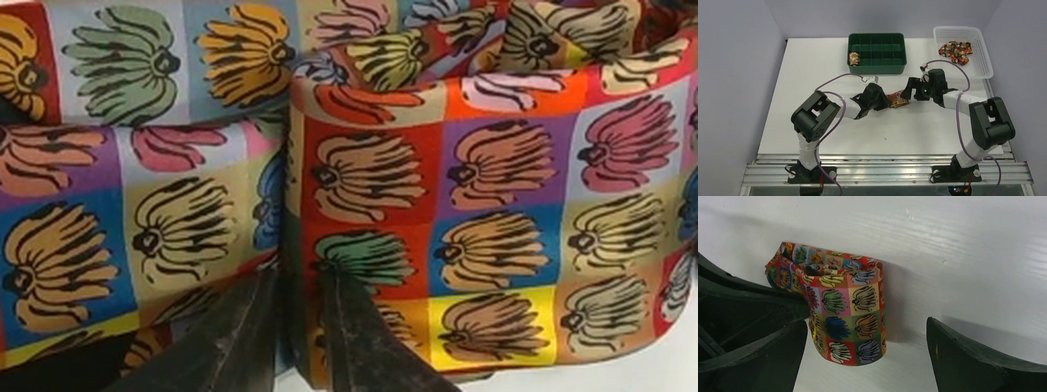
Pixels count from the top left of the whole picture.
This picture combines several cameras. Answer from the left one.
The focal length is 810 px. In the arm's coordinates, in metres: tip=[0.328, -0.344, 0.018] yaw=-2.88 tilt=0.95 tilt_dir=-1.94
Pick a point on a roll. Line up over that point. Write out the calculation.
Roll: at (489, 189)
Where the gripper would land: (296, 287)
Error right in the image ≈ 0.019 m
Error up in the image ≈ 0.020 m
Image right, in the arm's axes = (cos(yaw), sin(yaw)) = (cos(-2.88), sin(-2.88)) = (-0.966, -0.259)
Image up, in the arm's axes = (-sin(yaw), cos(yaw)) = (0.259, -0.966)
Move = error right × image right + error up × image up = 0.019 × (-0.966, -0.259) + 0.020 × (0.259, -0.966) = (-0.013, -0.024) m
New position = tip + move = (0.328, -0.344) + (-0.013, -0.024) = (0.315, -0.368) m
Distance to move = √((-0.013)² + (-0.024)²) = 0.027 m
Already lined up (within 0.02 m)? 0.027 ≥ 0.02, so no
